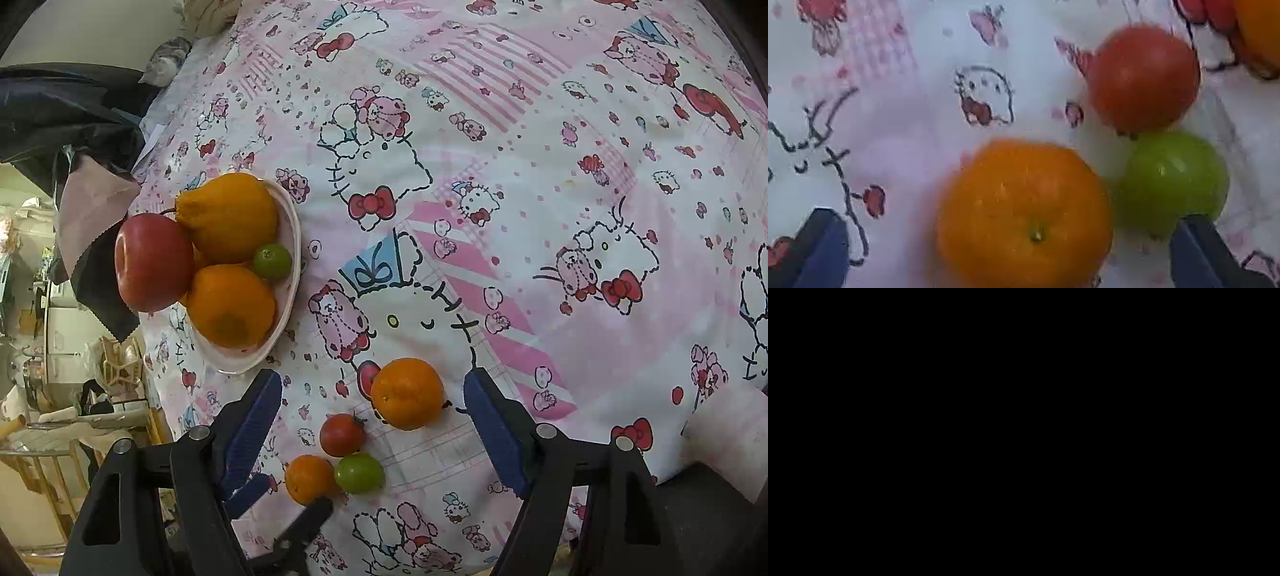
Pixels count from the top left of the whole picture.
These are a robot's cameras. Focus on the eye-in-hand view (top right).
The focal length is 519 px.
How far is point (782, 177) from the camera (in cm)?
13.4
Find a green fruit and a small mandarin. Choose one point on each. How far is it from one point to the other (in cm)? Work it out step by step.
Green fruit: at (1173, 183), depth ≈ 13.4 cm
Small mandarin: at (1024, 223), depth ≈ 11.5 cm
Gap across the image ≈ 4.2 cm
Depth gap = 13.4 - 11.5 = 1.9 cm
Distance = √(gap across the image² + depth gap²) = √(4.2² + 1.9²) = 4.6 cm
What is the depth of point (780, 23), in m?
0.144
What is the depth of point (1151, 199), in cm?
13.6
